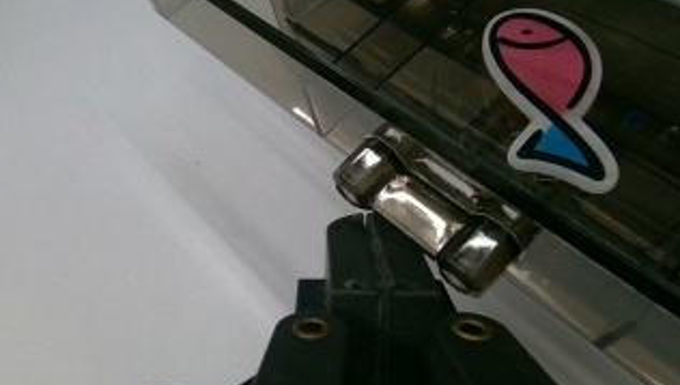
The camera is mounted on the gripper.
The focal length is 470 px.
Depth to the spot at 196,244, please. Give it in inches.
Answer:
7 in.
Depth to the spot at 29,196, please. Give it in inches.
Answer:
9 in.
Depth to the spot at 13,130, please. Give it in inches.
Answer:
10 in.
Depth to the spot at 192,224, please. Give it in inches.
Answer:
8 in.
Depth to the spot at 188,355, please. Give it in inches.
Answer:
7 in.
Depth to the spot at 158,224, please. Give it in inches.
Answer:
8 in.
